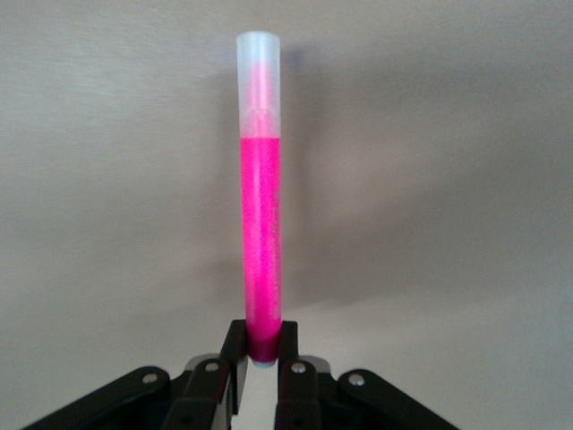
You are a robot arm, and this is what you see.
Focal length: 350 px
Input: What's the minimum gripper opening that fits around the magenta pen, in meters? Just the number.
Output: 0.014
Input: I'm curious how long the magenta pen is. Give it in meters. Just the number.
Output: 0.128
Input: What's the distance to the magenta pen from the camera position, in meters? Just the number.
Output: 0.120
